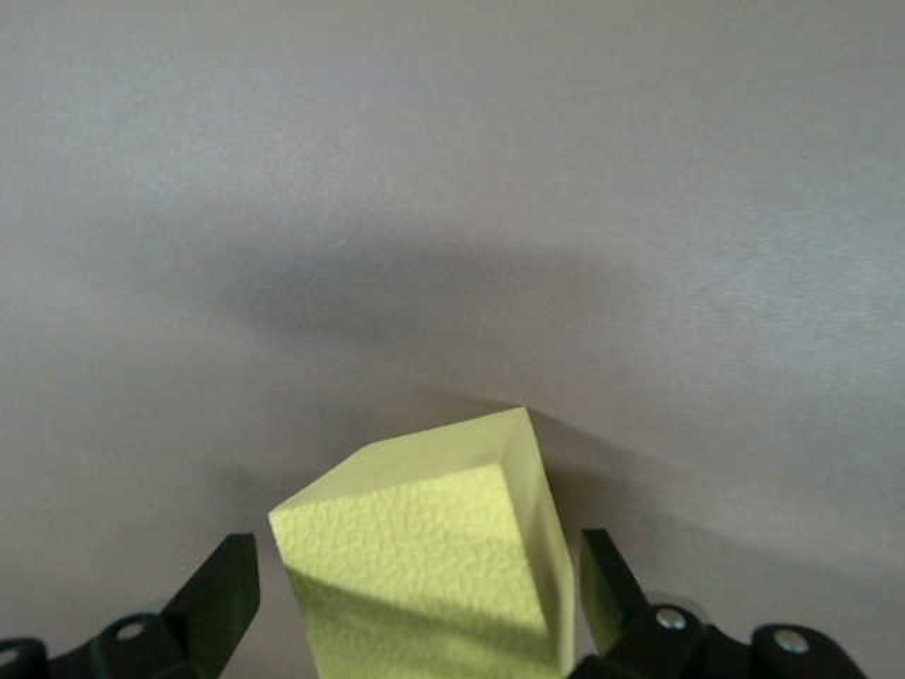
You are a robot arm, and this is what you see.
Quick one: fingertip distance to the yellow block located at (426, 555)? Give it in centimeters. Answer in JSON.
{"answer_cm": 4.6}
